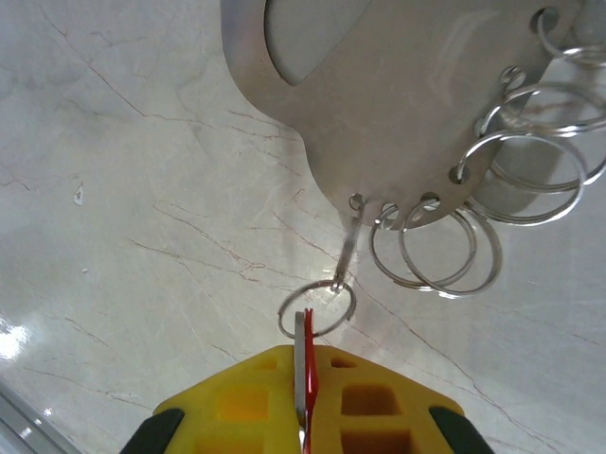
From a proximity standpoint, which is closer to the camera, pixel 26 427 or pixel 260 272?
pixel 260 272

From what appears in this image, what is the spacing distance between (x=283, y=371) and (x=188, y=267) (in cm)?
7.0

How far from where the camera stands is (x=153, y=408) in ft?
0.558

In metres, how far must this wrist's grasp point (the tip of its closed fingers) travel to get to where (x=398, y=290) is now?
0.032

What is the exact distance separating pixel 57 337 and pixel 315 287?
164 mm

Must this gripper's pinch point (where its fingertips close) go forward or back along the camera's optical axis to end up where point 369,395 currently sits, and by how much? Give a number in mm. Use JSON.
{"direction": "back", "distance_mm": 21}

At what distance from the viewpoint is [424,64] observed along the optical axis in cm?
8.2

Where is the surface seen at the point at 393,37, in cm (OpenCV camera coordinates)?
(2.1, -4.3, 8.3)

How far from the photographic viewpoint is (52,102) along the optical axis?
146 millimetres

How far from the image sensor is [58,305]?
0.612 ft

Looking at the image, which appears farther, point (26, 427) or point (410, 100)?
point (26, 427)

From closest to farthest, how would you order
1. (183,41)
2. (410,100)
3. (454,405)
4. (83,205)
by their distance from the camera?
(454,405)
(410,100)
(183,41)
(83,205)

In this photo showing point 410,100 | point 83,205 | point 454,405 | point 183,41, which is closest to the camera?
point 454,405

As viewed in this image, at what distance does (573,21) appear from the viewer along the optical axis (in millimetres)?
68

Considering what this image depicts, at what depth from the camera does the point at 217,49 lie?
10.5 centimetres

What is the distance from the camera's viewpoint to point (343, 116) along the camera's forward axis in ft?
0.306

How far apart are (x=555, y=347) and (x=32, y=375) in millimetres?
267

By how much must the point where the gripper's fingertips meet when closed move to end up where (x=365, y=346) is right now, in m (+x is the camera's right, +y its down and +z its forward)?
(0.018, -0.001, 0.015)

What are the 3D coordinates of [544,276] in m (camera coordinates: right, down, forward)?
(0.055, 0.011, 0.082)

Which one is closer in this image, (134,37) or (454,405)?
(454,405)

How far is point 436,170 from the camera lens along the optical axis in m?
0.086

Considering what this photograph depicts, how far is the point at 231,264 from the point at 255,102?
5.2 centimetres

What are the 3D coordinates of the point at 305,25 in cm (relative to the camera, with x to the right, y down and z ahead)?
(0.2, -5.0, 9.2)

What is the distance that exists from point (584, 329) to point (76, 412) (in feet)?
0.797

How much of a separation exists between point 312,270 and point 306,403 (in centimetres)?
4.8

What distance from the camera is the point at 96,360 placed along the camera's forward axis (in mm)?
183

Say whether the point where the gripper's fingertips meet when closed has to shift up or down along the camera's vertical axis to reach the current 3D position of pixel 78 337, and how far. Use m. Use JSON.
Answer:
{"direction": "down", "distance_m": 0.020}
